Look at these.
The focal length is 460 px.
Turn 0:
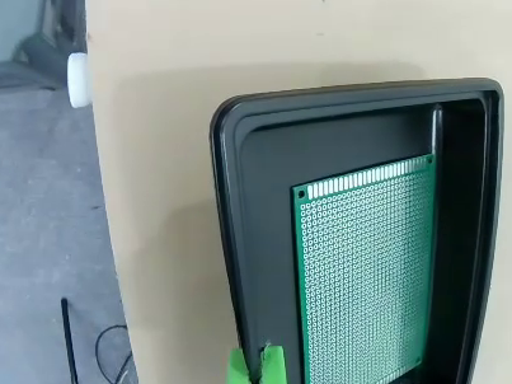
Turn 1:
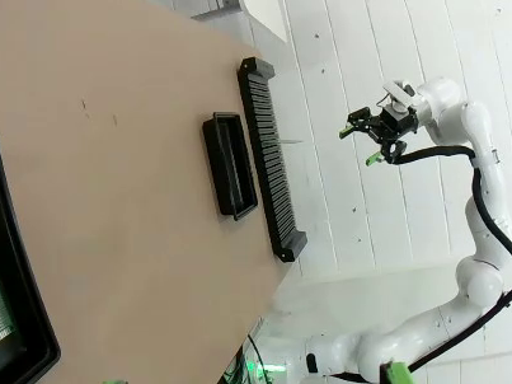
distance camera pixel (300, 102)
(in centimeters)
221.7
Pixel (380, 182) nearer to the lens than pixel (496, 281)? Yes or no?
no
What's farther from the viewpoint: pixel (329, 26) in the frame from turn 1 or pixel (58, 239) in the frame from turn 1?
pixel (329, 26) in the frame from turn 1
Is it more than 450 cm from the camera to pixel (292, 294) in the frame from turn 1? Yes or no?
no
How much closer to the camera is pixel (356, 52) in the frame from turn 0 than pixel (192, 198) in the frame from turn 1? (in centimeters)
49.9
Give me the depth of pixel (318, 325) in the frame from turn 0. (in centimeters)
17.6
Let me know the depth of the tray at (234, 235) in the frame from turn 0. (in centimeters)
12.0
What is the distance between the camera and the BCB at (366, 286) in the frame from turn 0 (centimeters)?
18.5
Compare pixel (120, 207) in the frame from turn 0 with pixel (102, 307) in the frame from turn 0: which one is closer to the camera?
pixel (120, 207) in the frame from turn 0
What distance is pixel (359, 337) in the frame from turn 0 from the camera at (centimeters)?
19.1
